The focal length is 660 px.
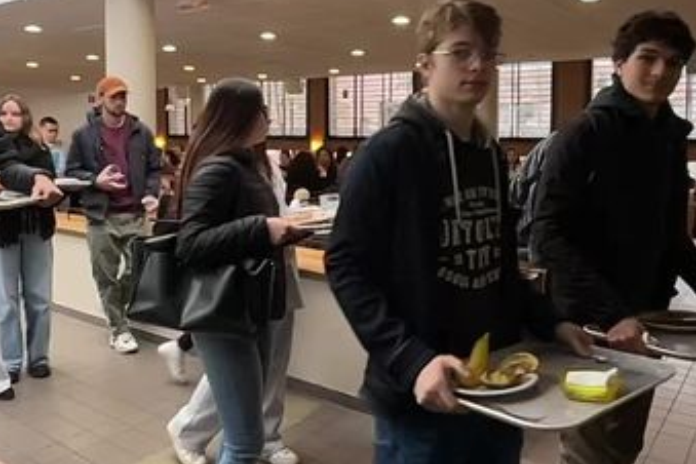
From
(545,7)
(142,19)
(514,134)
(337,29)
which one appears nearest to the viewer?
(142,19)

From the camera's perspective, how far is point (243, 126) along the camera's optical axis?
1935 mm

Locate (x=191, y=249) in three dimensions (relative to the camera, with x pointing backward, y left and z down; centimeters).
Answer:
(-182, 42, 4)

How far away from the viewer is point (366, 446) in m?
2.99

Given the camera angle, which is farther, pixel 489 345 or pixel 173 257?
pixel 173 257

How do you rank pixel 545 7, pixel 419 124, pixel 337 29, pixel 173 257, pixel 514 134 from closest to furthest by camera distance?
pixel 419 124
pixel 173 257
pixel 545 7
pixel 337 29
pixel 514 134

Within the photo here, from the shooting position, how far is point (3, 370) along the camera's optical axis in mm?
3545

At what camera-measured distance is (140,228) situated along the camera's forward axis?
13.0 feet

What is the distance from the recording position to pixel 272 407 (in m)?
2.72

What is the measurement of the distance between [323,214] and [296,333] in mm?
1391

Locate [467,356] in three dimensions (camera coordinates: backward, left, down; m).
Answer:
(-1.27, -0.23, 0.23)

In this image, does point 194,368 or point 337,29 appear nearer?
point 194,368

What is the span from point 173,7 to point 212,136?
4.37 meters

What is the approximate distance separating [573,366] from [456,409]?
31cm

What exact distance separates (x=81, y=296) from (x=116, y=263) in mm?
1002

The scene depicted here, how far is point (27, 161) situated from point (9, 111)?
11.4 inches

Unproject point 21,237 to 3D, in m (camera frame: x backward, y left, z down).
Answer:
(-3.56, 1.73, 0.02)

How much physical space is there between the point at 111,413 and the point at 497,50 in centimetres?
277

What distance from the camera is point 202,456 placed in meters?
2.75

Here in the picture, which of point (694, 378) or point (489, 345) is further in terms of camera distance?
point (694, 378)

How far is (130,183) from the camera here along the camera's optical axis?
12.7ft

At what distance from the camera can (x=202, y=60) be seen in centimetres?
1028

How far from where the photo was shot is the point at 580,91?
13997mm
